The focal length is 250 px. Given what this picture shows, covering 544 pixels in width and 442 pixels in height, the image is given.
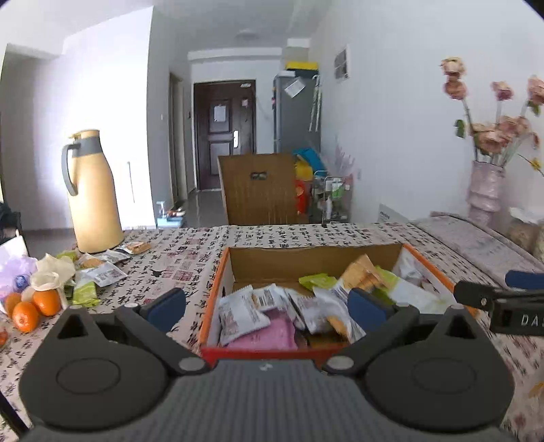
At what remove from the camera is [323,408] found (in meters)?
0.04

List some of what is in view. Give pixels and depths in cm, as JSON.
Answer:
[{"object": "orange-edged cardboard box", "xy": [215, 285], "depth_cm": 30.7}, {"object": "white packet", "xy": [237, 312], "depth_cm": 28.7}, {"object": "tan thermos jug", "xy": [91, 193], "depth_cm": 50.4}]

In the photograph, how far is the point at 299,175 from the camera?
2.68 metres

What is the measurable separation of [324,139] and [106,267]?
282.8cm

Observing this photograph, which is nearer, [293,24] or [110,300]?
[110,300]

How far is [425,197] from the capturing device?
1.10 meters

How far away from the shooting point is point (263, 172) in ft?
4.05

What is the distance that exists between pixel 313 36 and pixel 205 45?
1871 mm

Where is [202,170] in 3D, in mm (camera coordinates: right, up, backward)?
(-1230, 1075, -4629)

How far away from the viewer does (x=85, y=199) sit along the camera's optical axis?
1.631 feet

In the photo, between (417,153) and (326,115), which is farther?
(326,115)

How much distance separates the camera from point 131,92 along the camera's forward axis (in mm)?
2175

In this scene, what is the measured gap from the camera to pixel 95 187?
1.665ft

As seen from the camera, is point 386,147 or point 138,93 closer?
point 386,147

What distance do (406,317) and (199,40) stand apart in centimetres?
445.1

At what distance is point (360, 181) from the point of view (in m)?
1.91

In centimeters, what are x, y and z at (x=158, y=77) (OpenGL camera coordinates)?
(-132.9, 183.5, -250.3)

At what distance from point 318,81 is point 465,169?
247.7 centimetres
